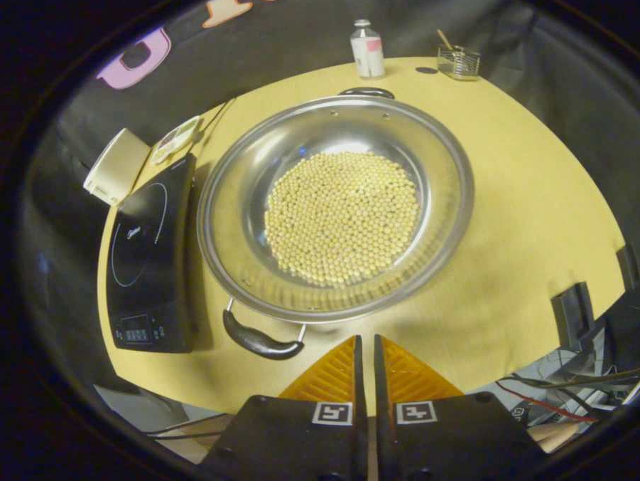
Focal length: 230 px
Find the depth of the surface at 498,378. Report lengths in meters. -> 0.134 meters.
From where the camera is, is the wooden table at 519,199 the more distant one compared to the steel pot at 242,178? Answer yes or no. -> no
How far is the surface at 368,311 from me, looking through this camera in meters? -> Estimated at 0.151 meters.
hey which is further back, the surface at 268,133 or the surface at 503,205 -> The surface at 268,133 is further away.
i need the depth for the surface at 445,152
Report lengths in meters. -> It's 0.178 meters away.
distance the surface at 268,133 and the wooden table at 519,199
Report lengths in meters. -> About 0.342 meters apart.
How far is the surface at 498,378 from the steel pot at 242,178 in meters? -> I'd say 0.403 meters.
Distance from camera to the surface at 462,166: does it exceed 0.09 meters? Answer yes or no. -> yes
